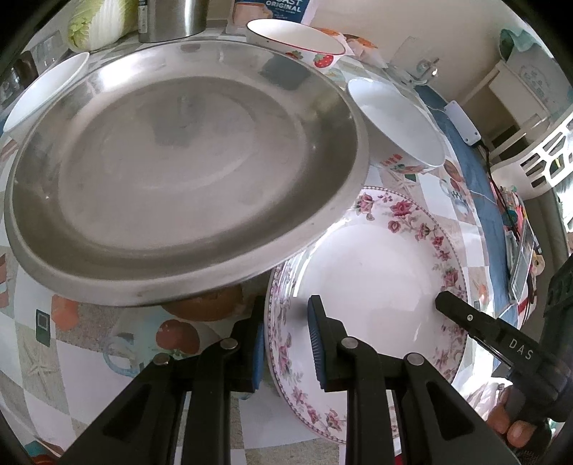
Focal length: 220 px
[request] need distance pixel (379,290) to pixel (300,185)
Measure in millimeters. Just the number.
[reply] 93
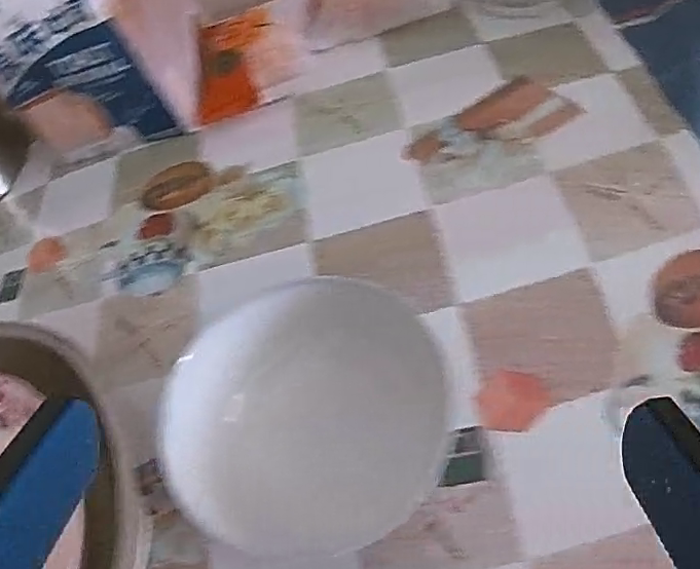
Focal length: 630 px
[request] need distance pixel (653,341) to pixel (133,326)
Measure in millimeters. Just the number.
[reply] 268
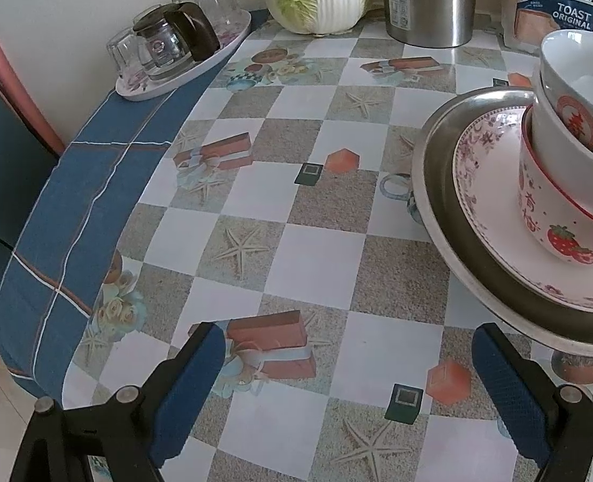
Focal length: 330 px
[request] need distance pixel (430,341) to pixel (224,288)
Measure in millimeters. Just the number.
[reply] 159
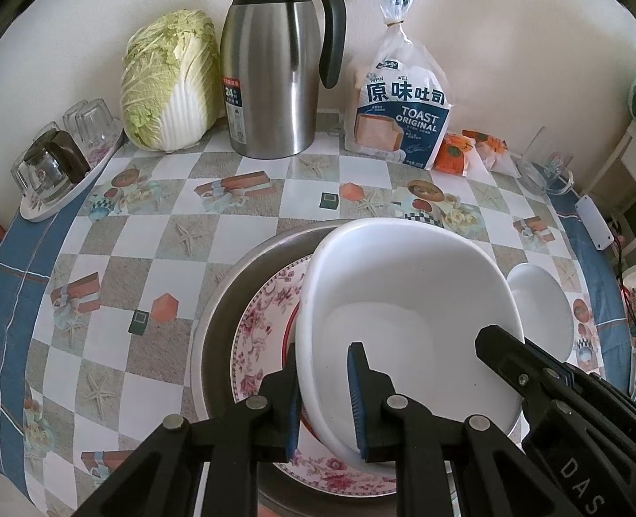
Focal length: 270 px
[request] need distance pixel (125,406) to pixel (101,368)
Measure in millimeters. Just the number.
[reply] 48
